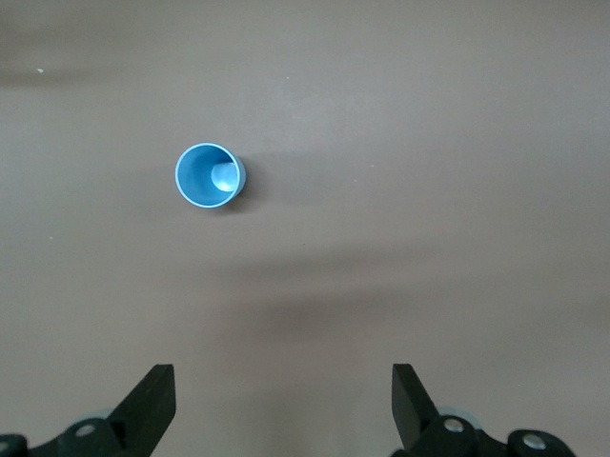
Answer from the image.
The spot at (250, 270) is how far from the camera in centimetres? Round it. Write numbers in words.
Fifty-eight centimetres.
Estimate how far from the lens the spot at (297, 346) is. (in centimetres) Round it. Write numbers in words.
Sixty centimetres.
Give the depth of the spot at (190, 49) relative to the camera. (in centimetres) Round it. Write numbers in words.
Fifty-one centimetres.
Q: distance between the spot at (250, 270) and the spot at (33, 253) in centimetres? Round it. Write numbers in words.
Thirty-four centimetres.
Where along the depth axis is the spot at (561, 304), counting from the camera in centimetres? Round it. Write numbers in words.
Fifty-eight centimetres.
